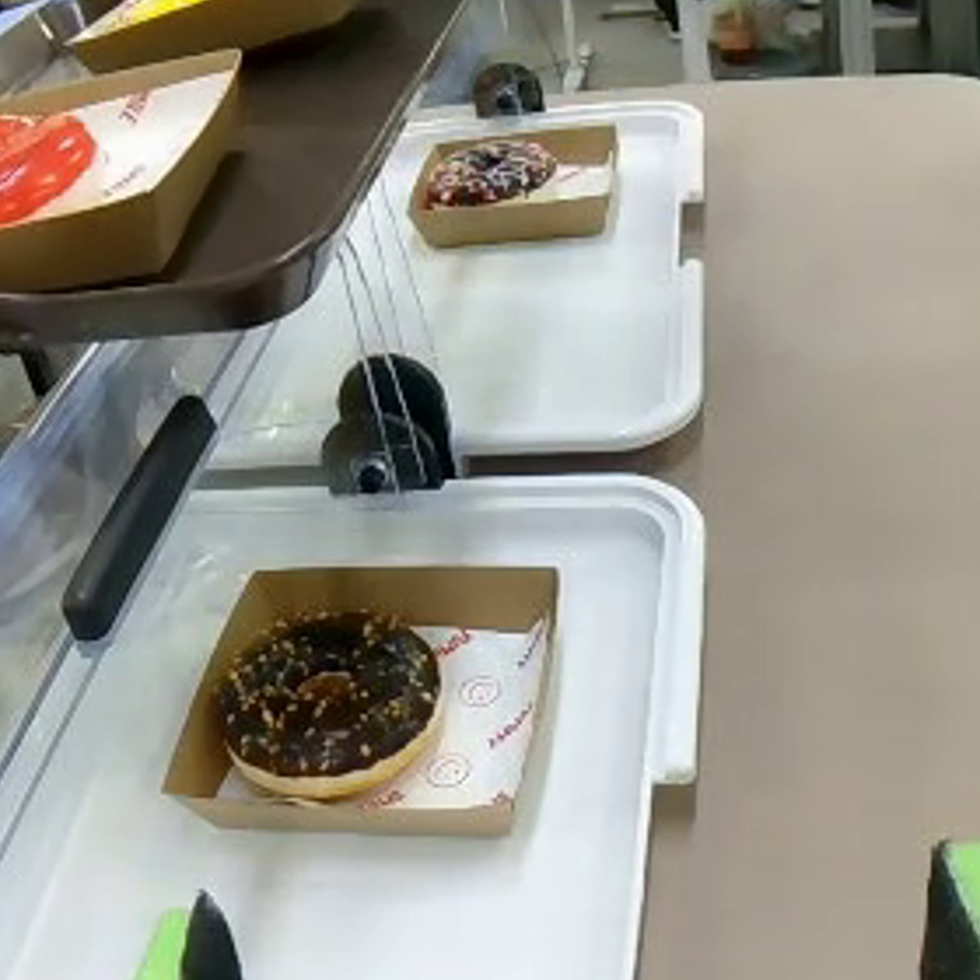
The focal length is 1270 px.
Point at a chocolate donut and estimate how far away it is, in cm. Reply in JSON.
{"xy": [334, 698], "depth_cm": 51.2}
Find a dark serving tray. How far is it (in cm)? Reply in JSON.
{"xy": [323, 96], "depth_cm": 51.5}
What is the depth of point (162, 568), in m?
0.62
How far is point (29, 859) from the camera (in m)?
0.50
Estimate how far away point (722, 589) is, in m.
0.56
